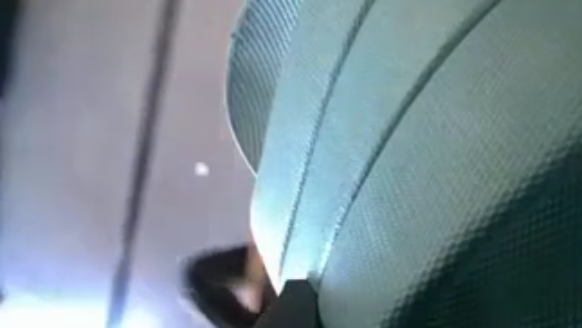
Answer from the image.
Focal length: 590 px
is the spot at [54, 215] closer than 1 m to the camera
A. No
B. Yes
A
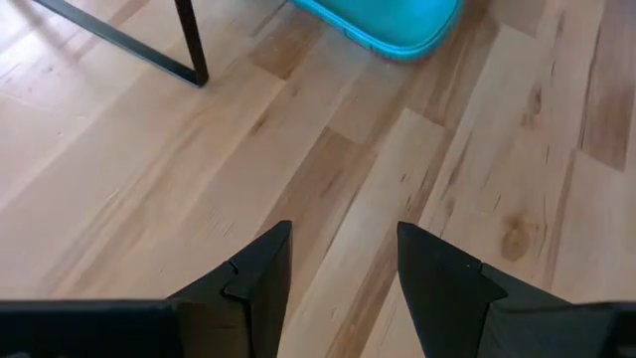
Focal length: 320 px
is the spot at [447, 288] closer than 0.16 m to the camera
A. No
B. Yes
B
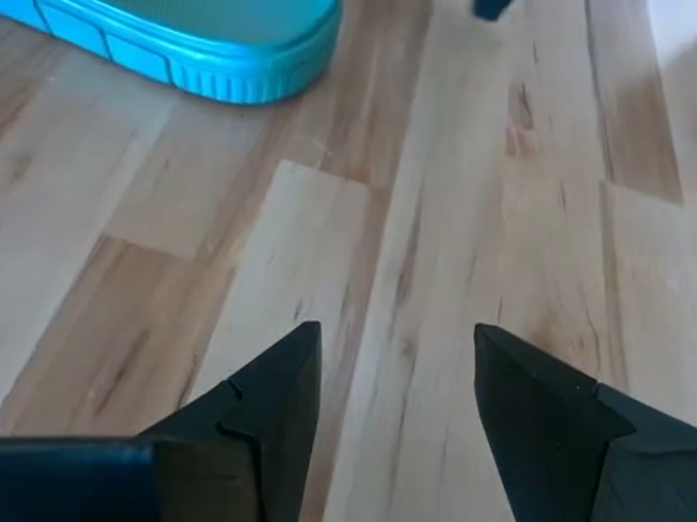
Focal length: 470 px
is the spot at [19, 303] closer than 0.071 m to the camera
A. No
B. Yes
A
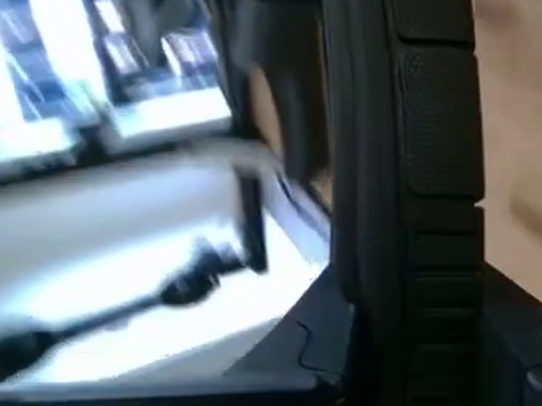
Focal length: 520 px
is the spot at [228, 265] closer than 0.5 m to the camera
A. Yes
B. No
B
